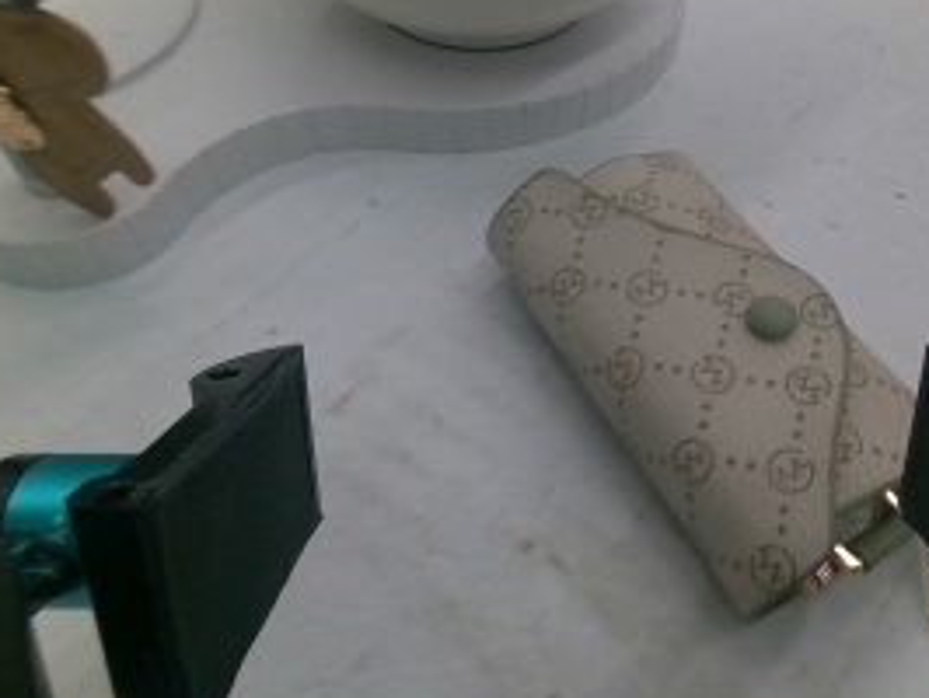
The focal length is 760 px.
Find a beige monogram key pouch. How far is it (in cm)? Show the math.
Pixel: (756, 406)
Edges: (611, 421), (812, 282)
Size in pixels = sqrt((812 - 611)**2 + (421 - 282)**2) = 244 px
True size ~ 5.1 cm
Distance from the camera = focal length * true size / size in pixels = 760 * 5.1 / 244 = 15.9 cm
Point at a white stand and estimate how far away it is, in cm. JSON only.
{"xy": [291, 78], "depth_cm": 22.0}
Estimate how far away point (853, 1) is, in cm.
28.6
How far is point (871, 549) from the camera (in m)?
0.148
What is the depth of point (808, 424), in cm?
14.3
